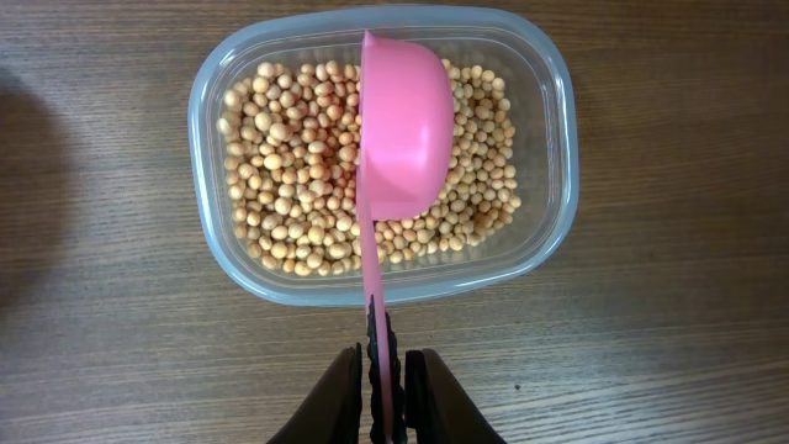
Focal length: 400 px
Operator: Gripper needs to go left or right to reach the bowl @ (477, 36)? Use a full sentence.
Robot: For alignment with the bowl @ (477, 36), the direction of travel is right.
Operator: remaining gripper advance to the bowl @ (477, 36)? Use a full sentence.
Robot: Moving straight along its axis, the tool tip reaches the level of the bowl @ (477, 36) after 12 cm.
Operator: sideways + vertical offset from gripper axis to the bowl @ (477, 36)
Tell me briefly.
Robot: The gripper should go 4 cm right and 7 cm up.
